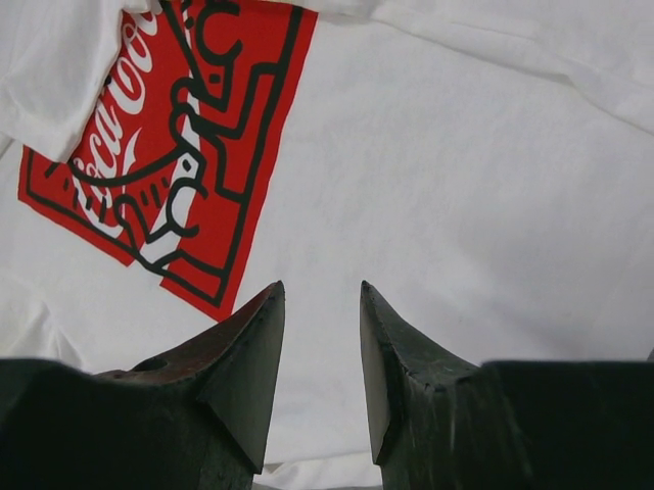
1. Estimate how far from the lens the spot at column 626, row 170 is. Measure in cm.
18.0cm
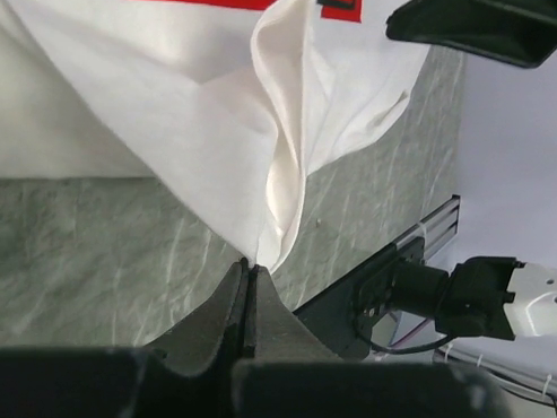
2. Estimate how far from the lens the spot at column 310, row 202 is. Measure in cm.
38.6cm
